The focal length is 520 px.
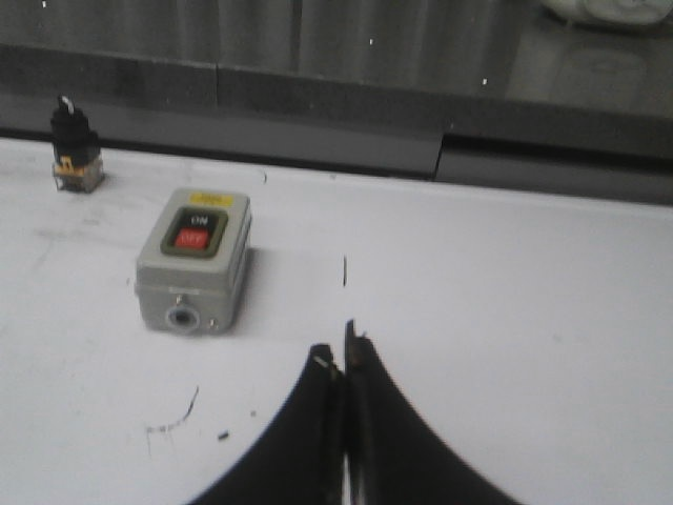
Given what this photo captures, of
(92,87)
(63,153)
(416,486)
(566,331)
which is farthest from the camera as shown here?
(92,87)

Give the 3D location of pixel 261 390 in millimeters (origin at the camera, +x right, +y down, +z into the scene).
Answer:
(-42, 87, 300)

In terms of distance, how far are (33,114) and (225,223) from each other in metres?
0.306

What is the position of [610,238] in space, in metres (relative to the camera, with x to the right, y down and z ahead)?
(0.258, -0.002, 0.486)

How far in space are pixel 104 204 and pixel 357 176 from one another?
242 millimetres

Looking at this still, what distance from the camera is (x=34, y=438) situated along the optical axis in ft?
0.854

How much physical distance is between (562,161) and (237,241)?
0.372 metres

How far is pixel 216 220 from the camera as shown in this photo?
1.124ft

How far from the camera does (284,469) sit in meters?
0.067

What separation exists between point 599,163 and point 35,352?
1.730ft

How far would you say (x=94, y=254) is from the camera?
1.272ft

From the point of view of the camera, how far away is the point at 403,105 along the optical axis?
0.491 metres

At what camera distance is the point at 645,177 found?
547 mm

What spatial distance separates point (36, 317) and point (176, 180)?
197 mm

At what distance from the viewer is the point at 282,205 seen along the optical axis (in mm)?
474

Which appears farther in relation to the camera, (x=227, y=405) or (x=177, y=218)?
(x=177, y=218)

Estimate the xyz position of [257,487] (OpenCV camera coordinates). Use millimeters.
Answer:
(-9, 30, 63)

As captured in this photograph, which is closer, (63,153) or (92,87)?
(63,153)

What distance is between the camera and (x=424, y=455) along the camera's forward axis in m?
0.071

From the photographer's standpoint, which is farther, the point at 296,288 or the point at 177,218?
the point at 296,288

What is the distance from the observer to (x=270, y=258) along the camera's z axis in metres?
0.408

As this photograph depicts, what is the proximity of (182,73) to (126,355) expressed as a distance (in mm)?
277

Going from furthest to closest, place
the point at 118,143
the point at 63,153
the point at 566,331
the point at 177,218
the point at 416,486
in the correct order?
the point at 118,143
the point at 63,153
the point at 566,331
the point at 177,218
the point at 416,486
